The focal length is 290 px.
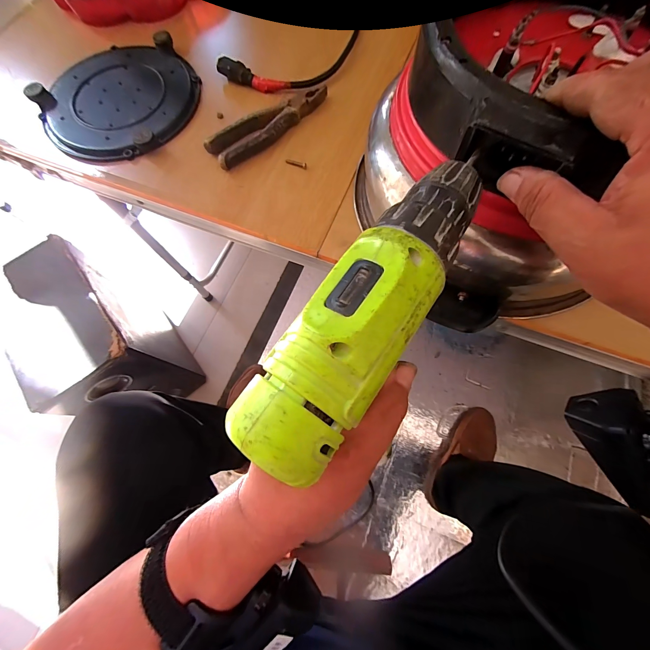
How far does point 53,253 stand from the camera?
1.698 ft

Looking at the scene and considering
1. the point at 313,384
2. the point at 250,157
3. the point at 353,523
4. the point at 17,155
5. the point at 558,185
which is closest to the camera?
the point at 313,384

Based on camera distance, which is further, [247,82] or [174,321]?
[174,321]

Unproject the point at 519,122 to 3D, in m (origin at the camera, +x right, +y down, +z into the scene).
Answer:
(0.108, -0.112, 0.163)

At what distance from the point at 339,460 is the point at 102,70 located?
56.9cm

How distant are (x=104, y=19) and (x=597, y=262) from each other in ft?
2.251

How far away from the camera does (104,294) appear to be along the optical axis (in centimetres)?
56.3

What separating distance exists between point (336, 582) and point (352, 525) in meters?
0.110

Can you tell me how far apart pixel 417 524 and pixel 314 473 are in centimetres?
73.2

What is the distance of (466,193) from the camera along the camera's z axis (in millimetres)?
148

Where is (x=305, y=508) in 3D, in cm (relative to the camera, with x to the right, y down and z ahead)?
(-1.0, 9.5, 15.2)

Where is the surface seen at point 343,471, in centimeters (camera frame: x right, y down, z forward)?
(0.9, 7.4, 14.8)

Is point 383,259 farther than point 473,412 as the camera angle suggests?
No

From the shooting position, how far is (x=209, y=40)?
1.363ft

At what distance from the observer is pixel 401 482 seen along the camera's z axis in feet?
2.331

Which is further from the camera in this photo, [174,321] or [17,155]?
[174,321]

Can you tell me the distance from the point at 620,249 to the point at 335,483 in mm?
168

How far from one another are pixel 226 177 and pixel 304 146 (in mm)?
101

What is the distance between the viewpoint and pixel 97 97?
0.383m

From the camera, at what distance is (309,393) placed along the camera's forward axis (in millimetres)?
112

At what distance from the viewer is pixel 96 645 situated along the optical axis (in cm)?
16.8

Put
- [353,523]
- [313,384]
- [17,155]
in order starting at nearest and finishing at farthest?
[313,384] → [17,155] → [353,523]

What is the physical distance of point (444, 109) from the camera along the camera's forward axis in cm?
19.9
